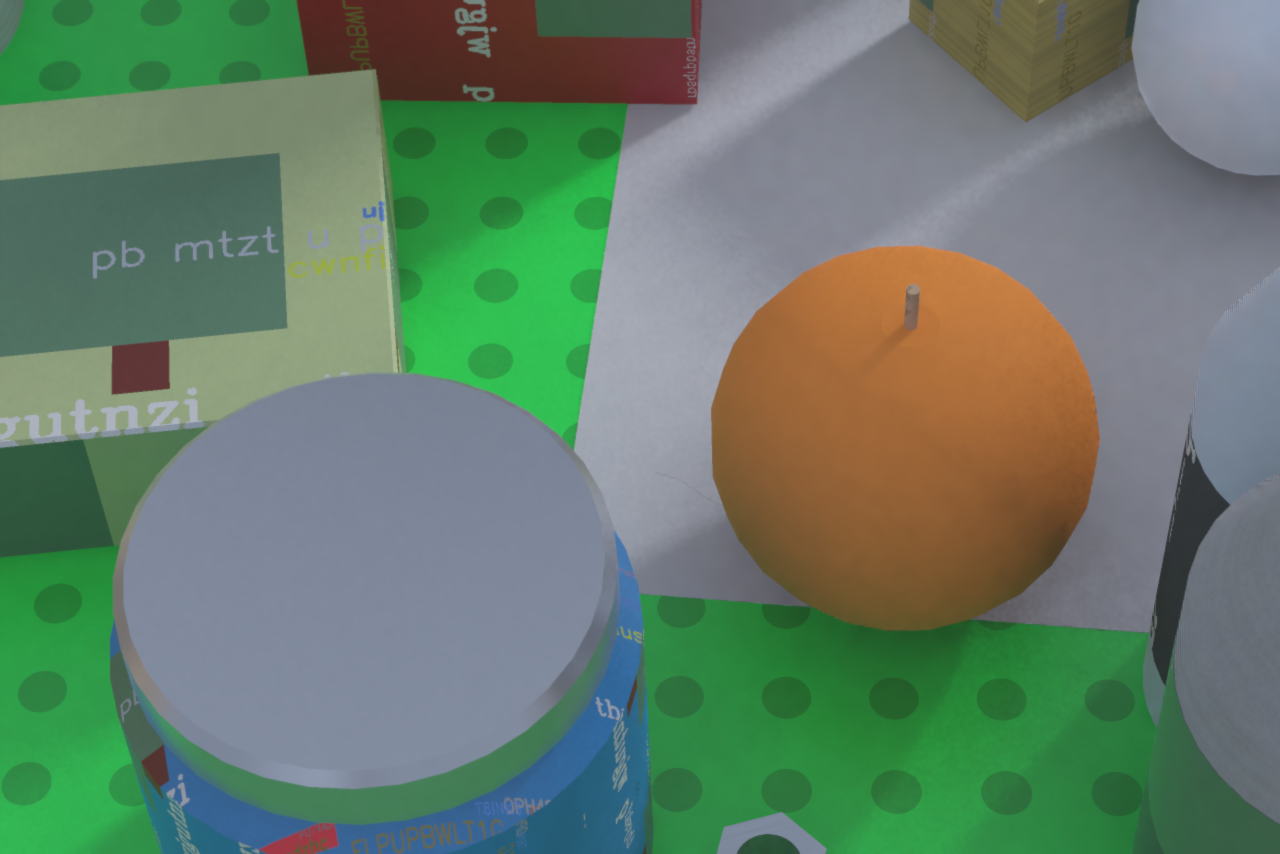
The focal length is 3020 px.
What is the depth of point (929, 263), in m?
0.563
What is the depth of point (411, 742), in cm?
46.6
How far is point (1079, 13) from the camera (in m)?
0.654
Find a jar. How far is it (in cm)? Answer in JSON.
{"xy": [382, 633], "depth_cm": 47.9}
